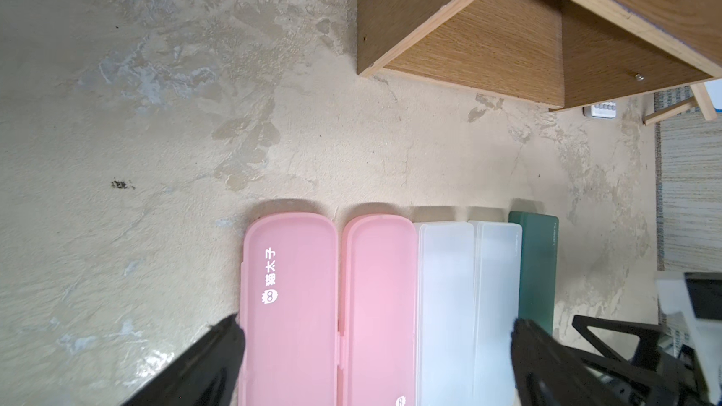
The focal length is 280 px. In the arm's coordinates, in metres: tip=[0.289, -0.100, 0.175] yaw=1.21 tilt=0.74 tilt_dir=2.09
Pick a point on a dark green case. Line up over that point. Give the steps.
Dark green case: pixel (539, 226)
Going straight down, the gripper lands at: (291, 257)
Error right in the image ≈ 0.311 m
Error up in the image ≈ 0.005 m
Image right, in the arm's axes = (cos(yaw), sin(yaw)) = (cos(1.21), sin(1.21)) = (0.353, 0.936)
Image up, in the arm's axes = (-sin(yaw), cos(yaw)) = (-0.936, 0.353)
Move = error right × image right + error up × image up = 0.311 × (0.353, 0.936) + 0.005 × (-0.936, 0.353) = (0.105, 0.293) m
New position = tip + move = (0.289, -0.100) + (0.105, 0.293) = (0.394, 0.193) m
Distance to move = √(0.105² + 0.293²) = 0.311 m
Lined up before the move (within 0.02 m)? 0.311 ≥ 0.02, so no
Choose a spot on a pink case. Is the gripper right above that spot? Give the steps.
Pink case: pixel (380, 238)
Going straight down, the gripper lands at: (291, 257)
Error right in the image ≈ 0.081 m
Error up in the image ≈ 0.006 m
Image right, in the arm's axes = (cos(yaw), sin(yaw)) = (cos(1.21), sin(1.21)) = (0.353, 0.936)
Image up, in the arm's axes = (-sin(yaw), cos(yaw)) = (-0.936, 0.353)
Move = error right × image right + error up × image up = 0.081 × (0.353, 0.936) + 0.006 × (-0.936, 0.353) = (0.023, 0.078) m
New position = tip + move = (0.289, -0.100) + (0.023, 0.078) = (0.312, -0.022) m
Distance to move = √(0.023² + 0.078²) = 0.081 m
Lined up (within 0.02 m)? 0.081 ≥ 0.02, so no
